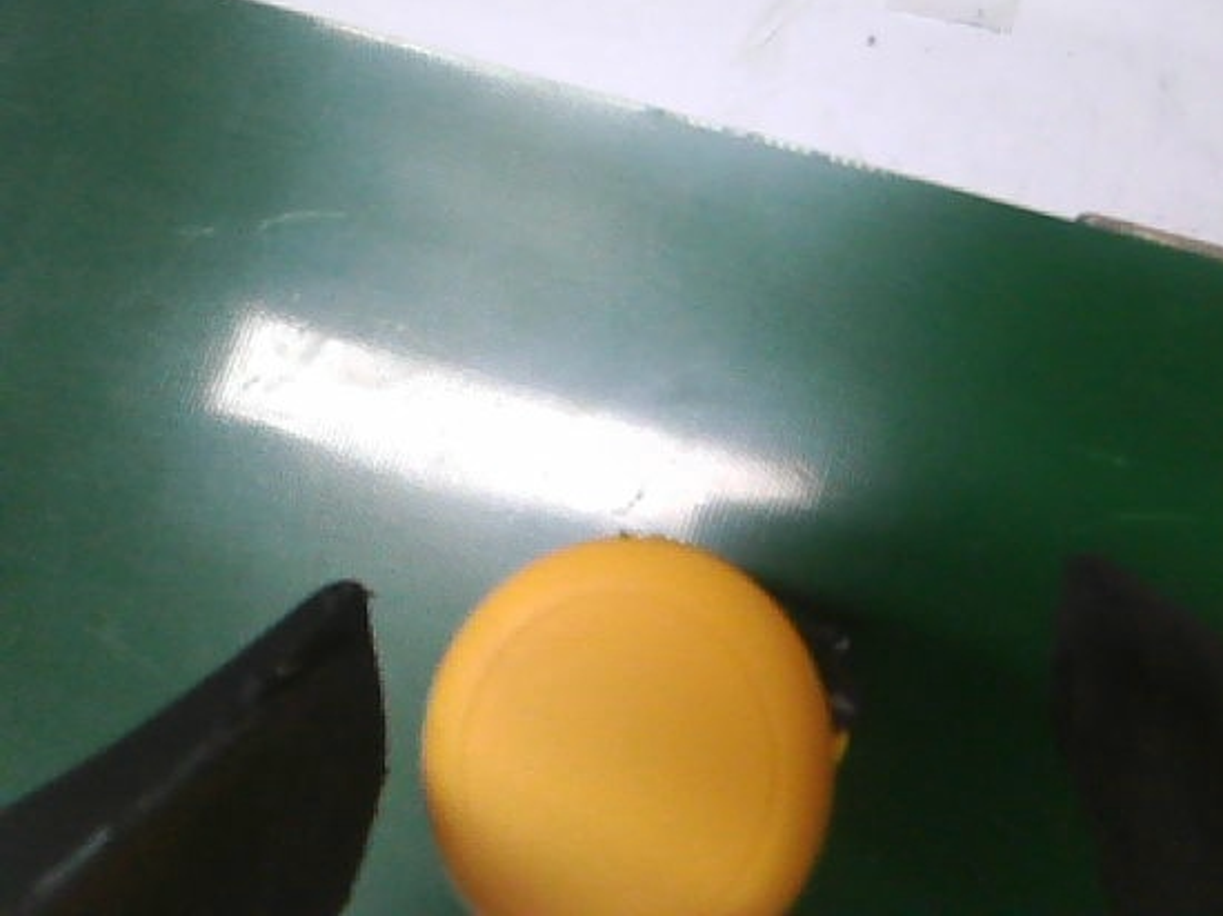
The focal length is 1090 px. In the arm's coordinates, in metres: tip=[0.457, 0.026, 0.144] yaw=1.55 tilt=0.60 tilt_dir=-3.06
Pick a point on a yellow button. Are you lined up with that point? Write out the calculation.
Yellow button: pixel (630, 737)
Where the gripper would land if lowered straight down: (732, 657)
Error right in the image ≈ -0.009 m
Error up in the image ≈ -0.007 m
Image right, in the arm's axes = (cos(yaw), sin(yaw)) = (cos(1.55), sin(1.55)) = (0.021, 1.000)
Image up, in the arm's axes = (-sin(yaw), cos(yaw)) = (-1.000, 0.021)
Move = error right × image right + error up × image up = -0.009 × (0.021, 1.000) + (-0.007) × (-1.000, 0.021) = (0.007, -0.009) m
Target = tip + move = (0.457, 0.026) + (0.007, -0.009) = (0.464, 0.017) m
Length of the move = √(0.007² + (-0.009)²) = 0.011 m
Lined up (within 0.02 m)? 0.011 < 0.02, so yes
